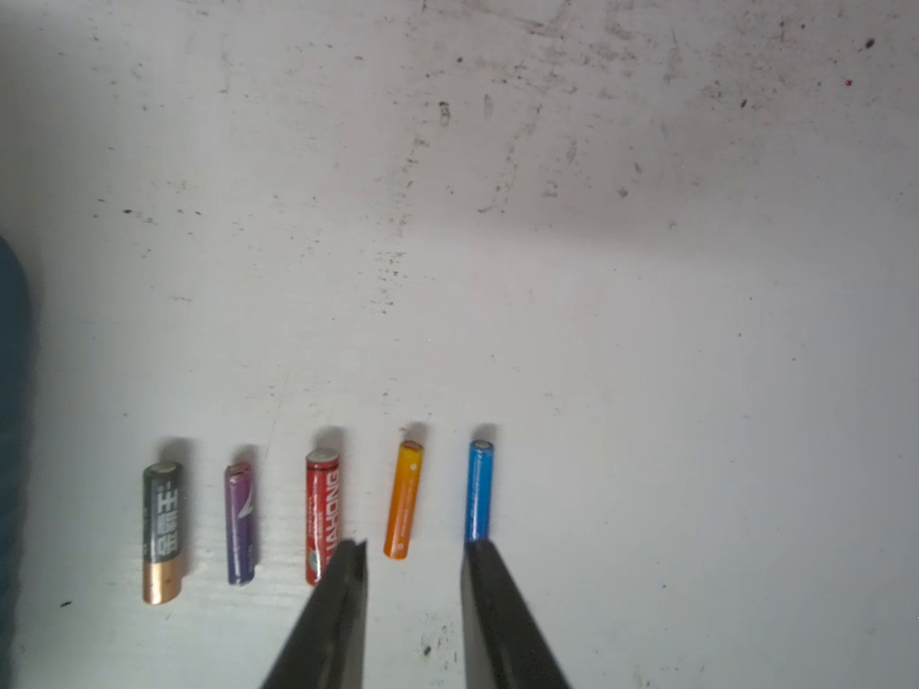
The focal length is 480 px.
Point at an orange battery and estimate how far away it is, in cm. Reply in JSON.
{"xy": [409, 453], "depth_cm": 19.1}
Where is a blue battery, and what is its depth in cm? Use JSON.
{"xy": [479, 453], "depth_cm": 19.4}
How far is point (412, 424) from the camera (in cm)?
19.8
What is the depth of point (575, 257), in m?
0.20
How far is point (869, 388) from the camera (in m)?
0.21
